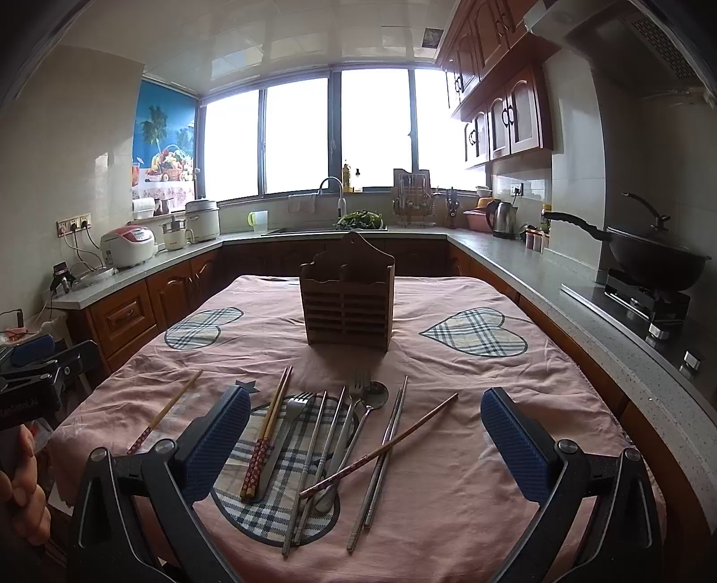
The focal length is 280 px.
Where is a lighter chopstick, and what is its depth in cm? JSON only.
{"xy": [377, 452], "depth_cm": 25.1}
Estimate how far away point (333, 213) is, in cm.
202.1
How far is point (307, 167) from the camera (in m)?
2.131
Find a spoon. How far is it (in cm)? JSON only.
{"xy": [374, 395], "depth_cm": 32.4}
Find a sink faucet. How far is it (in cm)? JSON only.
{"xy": [342, 201], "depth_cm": 189.1}
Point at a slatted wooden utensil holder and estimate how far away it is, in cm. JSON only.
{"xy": [347, 284], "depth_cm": 42.7}
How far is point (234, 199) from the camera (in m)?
2.200
